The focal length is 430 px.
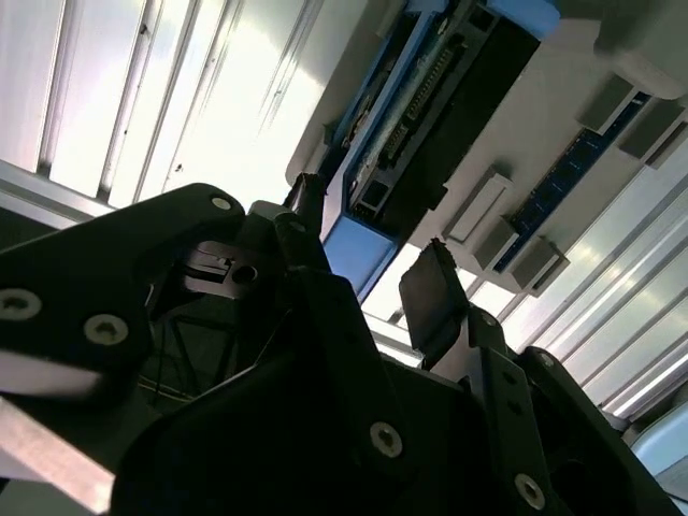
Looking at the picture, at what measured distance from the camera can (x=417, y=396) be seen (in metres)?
0.085

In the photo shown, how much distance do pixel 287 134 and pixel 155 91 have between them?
85mm

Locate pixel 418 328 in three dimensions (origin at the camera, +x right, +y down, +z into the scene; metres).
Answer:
(0.024, 0.023, 0.133)

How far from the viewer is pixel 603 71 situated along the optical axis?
0.829ft

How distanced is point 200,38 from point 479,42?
0.641 feet

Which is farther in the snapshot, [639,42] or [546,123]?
[546,123]

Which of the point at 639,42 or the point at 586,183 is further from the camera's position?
the point at 586,183

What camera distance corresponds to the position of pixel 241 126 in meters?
0.275

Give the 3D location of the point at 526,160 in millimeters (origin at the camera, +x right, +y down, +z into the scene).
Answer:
(122, -63, 281)

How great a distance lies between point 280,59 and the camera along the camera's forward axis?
25.5cm

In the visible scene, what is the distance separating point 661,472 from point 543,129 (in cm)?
37.7

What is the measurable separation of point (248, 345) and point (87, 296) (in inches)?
1.62

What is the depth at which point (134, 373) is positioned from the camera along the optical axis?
0.062 m

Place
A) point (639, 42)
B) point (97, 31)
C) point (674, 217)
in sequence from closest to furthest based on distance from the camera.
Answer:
1. point (639, 42)
2. point (97, 31)
3. point (674, 217)

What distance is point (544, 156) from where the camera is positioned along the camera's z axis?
0.917ft

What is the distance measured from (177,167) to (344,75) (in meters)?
0.127

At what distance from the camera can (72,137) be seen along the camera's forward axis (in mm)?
276

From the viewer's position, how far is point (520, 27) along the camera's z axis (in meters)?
0.109

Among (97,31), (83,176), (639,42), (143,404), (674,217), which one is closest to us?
(143,404)

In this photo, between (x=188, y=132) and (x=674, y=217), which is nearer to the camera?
(x=188, y=132)

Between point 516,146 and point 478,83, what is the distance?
177 mm

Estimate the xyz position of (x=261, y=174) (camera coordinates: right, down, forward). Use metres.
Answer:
(-0.055, -0.056, 0.292)

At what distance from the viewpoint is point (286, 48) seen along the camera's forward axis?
25.2cm
